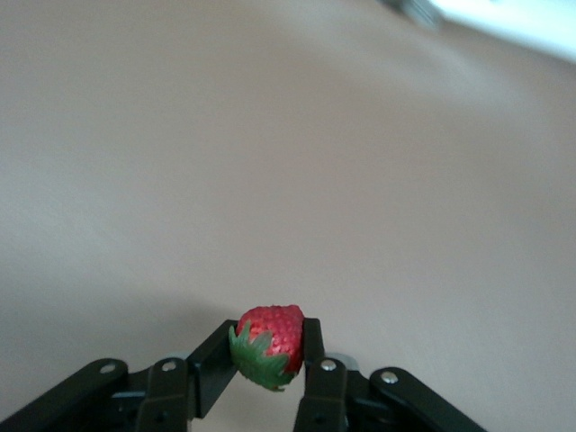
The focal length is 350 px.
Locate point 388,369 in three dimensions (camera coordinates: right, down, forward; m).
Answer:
(0.032, 0.049, 0.113)

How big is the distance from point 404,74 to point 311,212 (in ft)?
0.521

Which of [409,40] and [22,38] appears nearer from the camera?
[22,38]

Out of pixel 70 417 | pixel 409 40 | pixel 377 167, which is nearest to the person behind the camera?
pixel 70 417

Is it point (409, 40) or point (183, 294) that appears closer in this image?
point (183, 294)

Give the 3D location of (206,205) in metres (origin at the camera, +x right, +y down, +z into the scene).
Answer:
(-0.060, -0.010, 0.250)

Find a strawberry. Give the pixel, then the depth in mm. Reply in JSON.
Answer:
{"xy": [269, 345], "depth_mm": 129}

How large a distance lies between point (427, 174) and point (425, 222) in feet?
0.136

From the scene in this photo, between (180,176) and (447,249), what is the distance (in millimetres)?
206

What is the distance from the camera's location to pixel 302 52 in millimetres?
302

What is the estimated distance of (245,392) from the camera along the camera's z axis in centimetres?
21.7

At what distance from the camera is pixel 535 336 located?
25.0 centimetres

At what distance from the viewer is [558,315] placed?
0.842 feet

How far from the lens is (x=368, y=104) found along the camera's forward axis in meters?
0.294

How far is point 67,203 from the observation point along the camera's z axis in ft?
0.785

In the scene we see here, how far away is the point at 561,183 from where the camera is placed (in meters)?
0.293

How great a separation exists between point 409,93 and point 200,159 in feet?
0.617

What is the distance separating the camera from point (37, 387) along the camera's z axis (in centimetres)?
20.4
